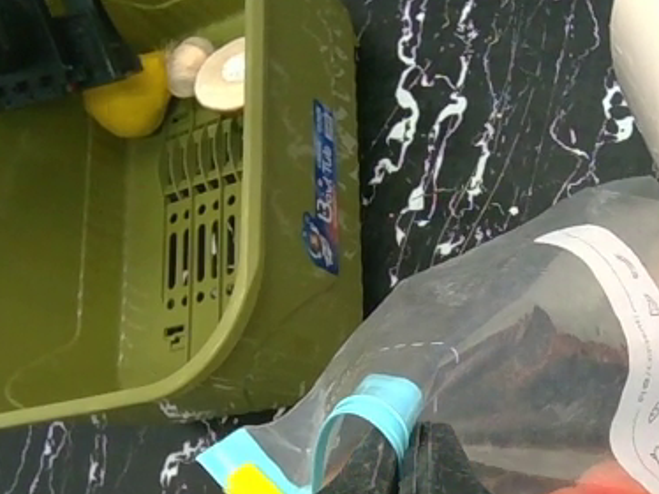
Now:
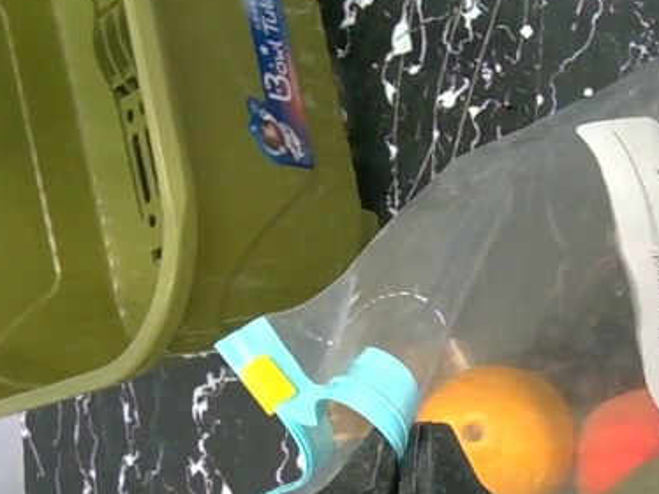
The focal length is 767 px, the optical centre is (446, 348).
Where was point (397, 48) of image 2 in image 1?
[411, 205]
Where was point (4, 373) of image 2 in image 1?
[17, 399]
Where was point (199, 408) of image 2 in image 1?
[169, 473]
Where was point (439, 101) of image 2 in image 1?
[438, 249]
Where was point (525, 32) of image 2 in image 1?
[513, 211]
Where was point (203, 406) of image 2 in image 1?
[173, 471]
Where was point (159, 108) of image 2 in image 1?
[251, 200]
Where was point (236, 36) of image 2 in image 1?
[306, 167]
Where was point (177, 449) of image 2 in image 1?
out of view
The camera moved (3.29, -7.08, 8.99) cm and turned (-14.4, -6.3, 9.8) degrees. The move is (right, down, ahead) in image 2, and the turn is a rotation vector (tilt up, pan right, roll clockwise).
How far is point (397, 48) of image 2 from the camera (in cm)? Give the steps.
Match in image 1: (411, 205)
Lens distortion: small
With the camera's turn undone = (411, 205) rotated by (14.4, 6.3, -9.8) degrees = (453, -6)
Shift in x = 453 - 397 = 56 px
Pixels from centre = 453 - 446 = 7 px
Depth = (focal length × move right - pixels from centre × move ahead) / shift = (767 × 3.29 - 7 × 8.99) / 56 = (2523.43 - 62.93) / 56 = 2460.5 / 56 = 43.9 cm
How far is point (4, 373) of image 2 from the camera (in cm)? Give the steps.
Match in image 1: (17, 399)
Lens distortion: small
With the camera's turn undone = (17, 399) rotated by (14.4, 6.3, -9.8) degrees = (118, 270)
Shift in x = 118 - 4 = 114 px
Pixels from centre = 118 - 446 = -328 px
Depth = (focal length × move right - pixels from centre × move ahead) / shift = (767 × 3.29 - (-328) × 8.99) / 114 = (2523.43 - (-2948.72)) / 114 = 5472.15 / 114 = 48.0 cm
